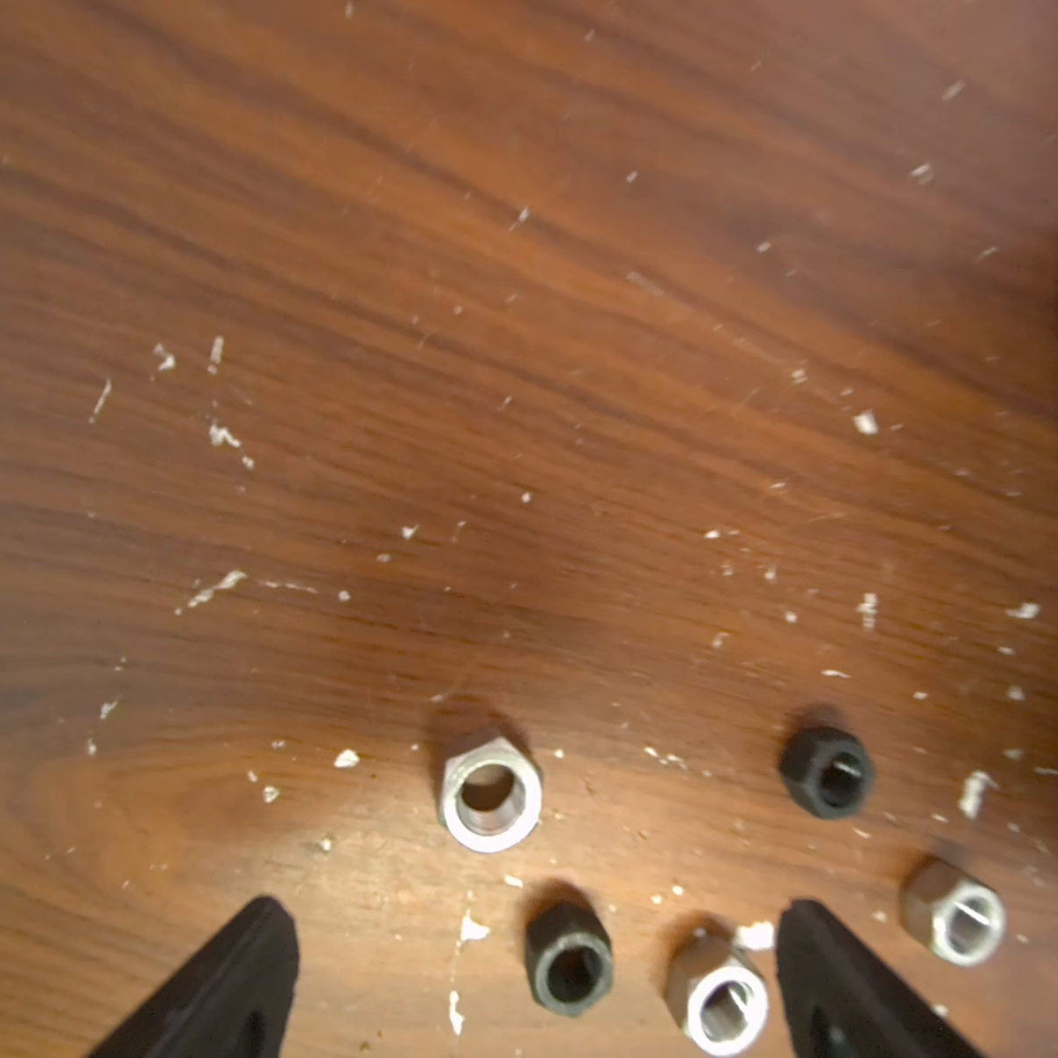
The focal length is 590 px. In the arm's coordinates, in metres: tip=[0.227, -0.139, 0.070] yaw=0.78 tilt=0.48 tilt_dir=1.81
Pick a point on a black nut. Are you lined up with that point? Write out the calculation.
Black nut: pixel (570, 960)
Where the gripper would land: (473, 782)
Offset right in the image ~ 0.024 m
Offset up in the image ~ -0.044 m
Image right, in the arm's axes = (cos(yaw), sin(yaw)) = (cos(0.78), sin(0.78)) = (0.711, 0.703)
Image up, in the arm's axes = (-sin(yaw), cos(yaw)) = (-0.703, 0.711)
Move = offset right * image right + offset up * image up = 0.024 * (0.711, 0.703) + (-0.044) * (-0.703, 0.711) = (0.048, -0.014) m
Target = tip + move = (0.227, -0.139) + (0.048, -0.014) = (0.275, -0.153) m
Length of the move = sqrt(0.048**2 + (-0.014)**2) = 0.050 m
Lined up (within 0.02 m)? 0.050 >= 0.02, so no
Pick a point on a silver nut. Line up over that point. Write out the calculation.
Silver nut: pixel (718, 994)
Where the gripper would land: (473, 782)
Offset right in the image ~ 0.066 m
Offset up in the image ~ -0.061 m
Image right, in the arm's axes = (cos(yaw), sin(yaw)) = (cos(0.78), sin(0.78)) = (0.711, 0.703)
Image up, in the arm's axes = (-sin(yaw), cos(yaw)) = (-0.703, 0.711)
Move = offset right * image right + offset up * image up = 0.066 * (0.711, 0.703) + (-0.061) * (-0.703, 0.711) = (0.090, 0.003) m
Target = tip + move = (0.227, -0.139) + (0.090, 0.003) = (0.317, -0.136) m
Length of the move = sqrt(0.090**2 + 0.003**2) = 0.090 m
Lined up before moving (within 0.02 m)? 0.090 >= 0.02, so no
